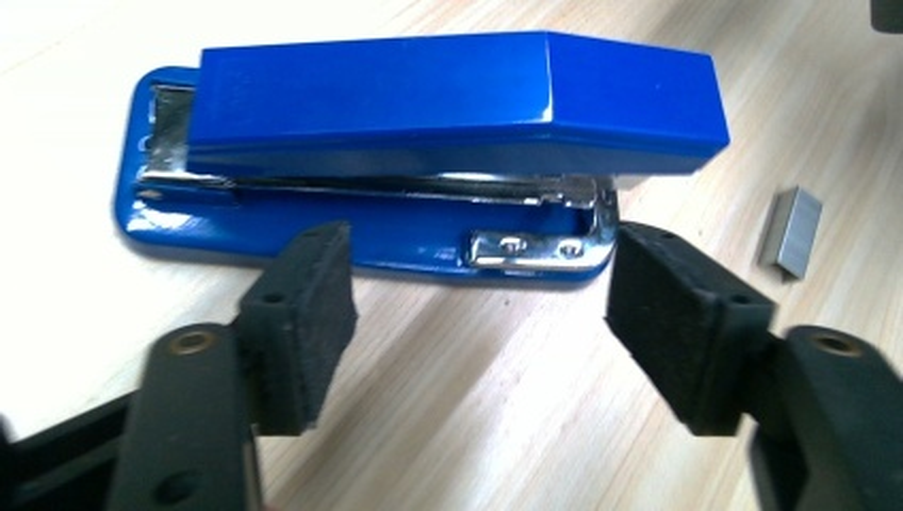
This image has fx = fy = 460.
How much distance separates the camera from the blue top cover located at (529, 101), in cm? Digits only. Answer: 8.6
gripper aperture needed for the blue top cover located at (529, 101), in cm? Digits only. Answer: 2.6
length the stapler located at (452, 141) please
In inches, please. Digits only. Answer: 5.2
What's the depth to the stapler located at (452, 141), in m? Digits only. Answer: 0.088
